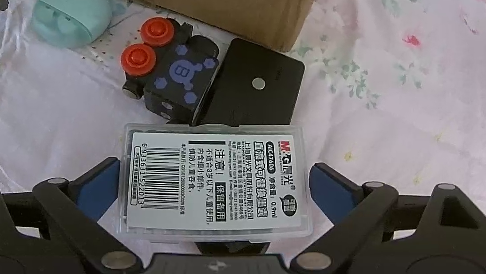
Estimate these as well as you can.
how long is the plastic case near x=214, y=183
78 millimetres
